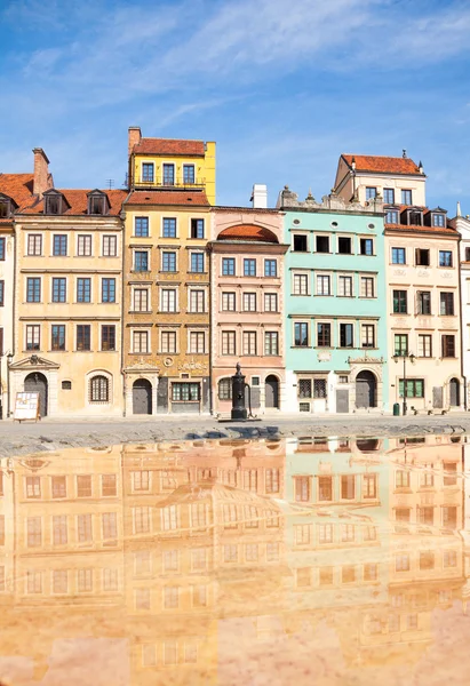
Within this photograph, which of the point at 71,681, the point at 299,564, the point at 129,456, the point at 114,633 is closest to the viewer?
the point at 71,681

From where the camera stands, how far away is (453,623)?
15.2ft

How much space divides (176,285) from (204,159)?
10.8 meters

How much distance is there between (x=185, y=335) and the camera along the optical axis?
4153cm

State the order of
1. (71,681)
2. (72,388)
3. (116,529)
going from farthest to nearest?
(72,388) > (116,529) > (71,681)

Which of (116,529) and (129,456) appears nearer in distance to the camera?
(116,529)

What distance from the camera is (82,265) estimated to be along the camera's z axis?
41.0m

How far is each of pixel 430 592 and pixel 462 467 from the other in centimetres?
900

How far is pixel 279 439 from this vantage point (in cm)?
2091

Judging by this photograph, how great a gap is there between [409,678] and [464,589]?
5.93 feet

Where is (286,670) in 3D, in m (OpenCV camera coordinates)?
(0.34, 2.14, 3.94)

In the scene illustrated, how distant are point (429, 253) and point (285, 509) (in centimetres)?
4030

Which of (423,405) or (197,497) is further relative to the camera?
(423,405)

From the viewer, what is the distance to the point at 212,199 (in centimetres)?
4534

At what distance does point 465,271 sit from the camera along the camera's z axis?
4600 cm

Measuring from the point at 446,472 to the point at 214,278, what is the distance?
101ft

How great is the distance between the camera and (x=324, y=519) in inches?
324

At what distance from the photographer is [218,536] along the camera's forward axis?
7305 millimetres

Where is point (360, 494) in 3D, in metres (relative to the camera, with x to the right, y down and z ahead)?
(2.10, 2.53, 10.09)

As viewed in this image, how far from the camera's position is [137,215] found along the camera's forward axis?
1645 inches

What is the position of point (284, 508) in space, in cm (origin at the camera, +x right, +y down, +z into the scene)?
(73, 246, 900)

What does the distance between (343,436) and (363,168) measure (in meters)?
32.5

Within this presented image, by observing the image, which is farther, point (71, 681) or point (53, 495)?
point (53, 495)
